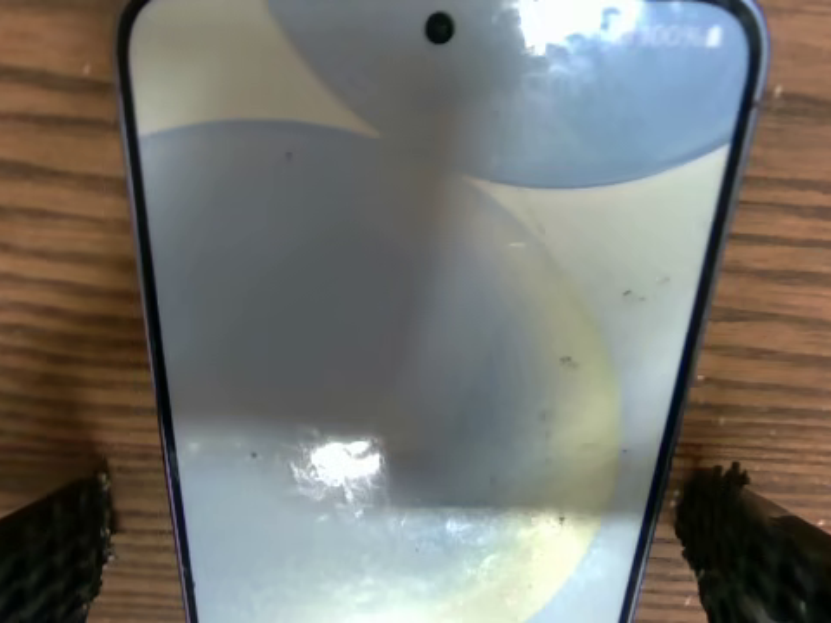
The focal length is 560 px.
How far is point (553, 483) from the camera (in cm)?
9.4
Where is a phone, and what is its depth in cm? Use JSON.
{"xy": [435, 172], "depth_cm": 7.6}
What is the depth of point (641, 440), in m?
0.091
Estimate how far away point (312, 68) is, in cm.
7.3
